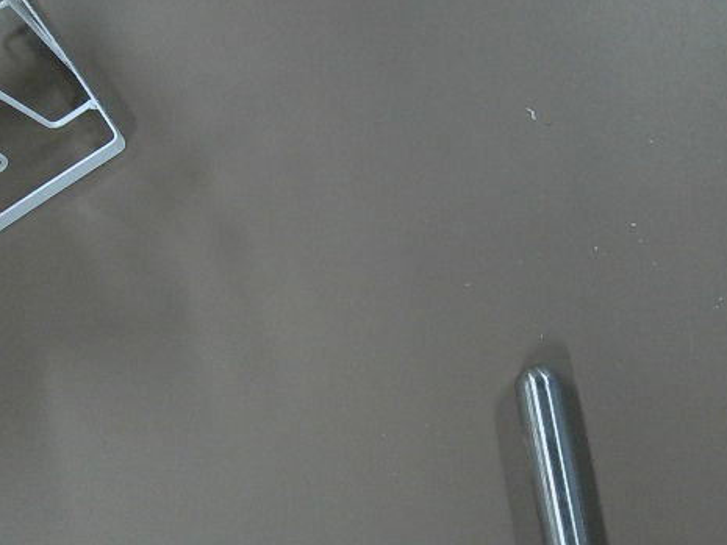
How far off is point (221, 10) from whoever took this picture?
That's 43 centimetres.
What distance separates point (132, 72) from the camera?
Around 42 centimetres.
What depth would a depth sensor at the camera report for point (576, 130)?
The depth is 41 centimetres.
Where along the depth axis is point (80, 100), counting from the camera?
Roughly 42 centimetres.
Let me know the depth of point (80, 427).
The depth is 39 centimetres.
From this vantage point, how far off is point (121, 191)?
41 centimetres or so.
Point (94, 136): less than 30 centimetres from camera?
Nope
